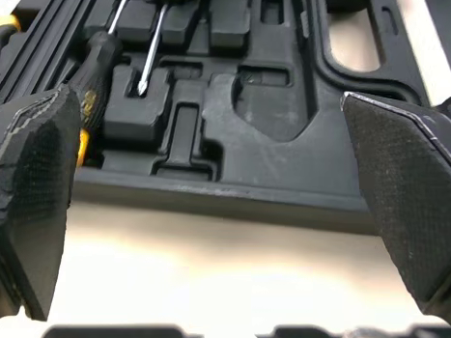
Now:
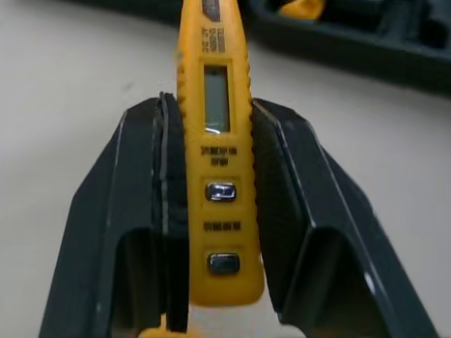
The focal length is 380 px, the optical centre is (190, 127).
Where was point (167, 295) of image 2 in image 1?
on the gripper
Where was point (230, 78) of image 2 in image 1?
moved
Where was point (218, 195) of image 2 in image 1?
moved
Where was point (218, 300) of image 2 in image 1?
moved
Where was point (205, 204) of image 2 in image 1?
out of view
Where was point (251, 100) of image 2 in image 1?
moved
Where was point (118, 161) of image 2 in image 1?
on the gripper
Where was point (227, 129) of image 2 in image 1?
moved
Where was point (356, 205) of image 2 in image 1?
on the gripper
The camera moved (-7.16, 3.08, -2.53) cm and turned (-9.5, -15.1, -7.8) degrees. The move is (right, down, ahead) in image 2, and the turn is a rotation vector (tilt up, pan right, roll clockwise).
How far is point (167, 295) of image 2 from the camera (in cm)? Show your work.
In image 1: it moves with the camera, so can't triangulate
Depth ≈ 6.4 cm
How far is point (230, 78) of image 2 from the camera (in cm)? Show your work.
In image 1: it moved, so can't triangulate
Depth ≈ 9.2 cm
